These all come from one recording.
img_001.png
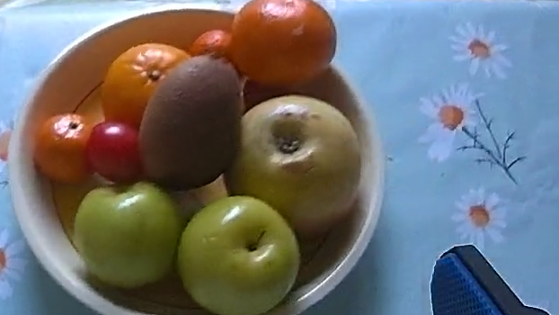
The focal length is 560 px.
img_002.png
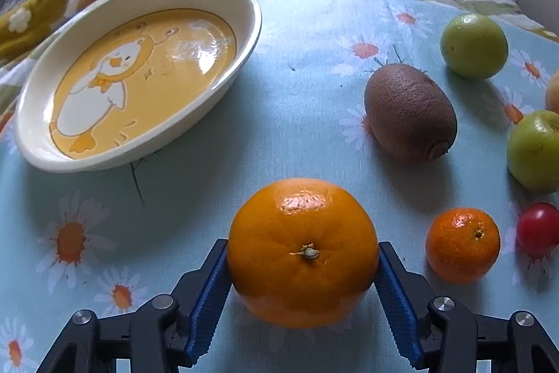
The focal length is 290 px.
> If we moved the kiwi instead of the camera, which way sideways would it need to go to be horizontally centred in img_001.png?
Right
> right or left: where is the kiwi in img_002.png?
Right
